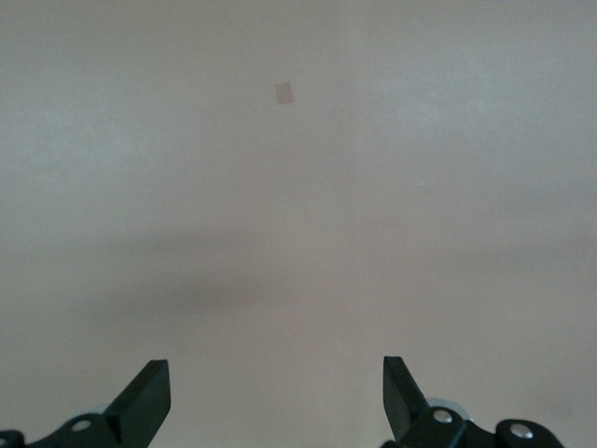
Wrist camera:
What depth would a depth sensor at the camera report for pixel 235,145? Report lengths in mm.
531 mm
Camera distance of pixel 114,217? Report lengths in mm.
555 mm
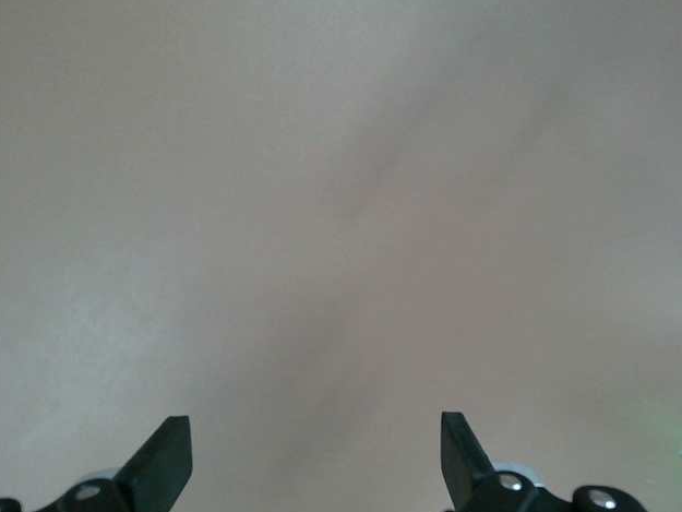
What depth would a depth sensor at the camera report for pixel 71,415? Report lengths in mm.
331 mm
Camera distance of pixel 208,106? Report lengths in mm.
294 mm
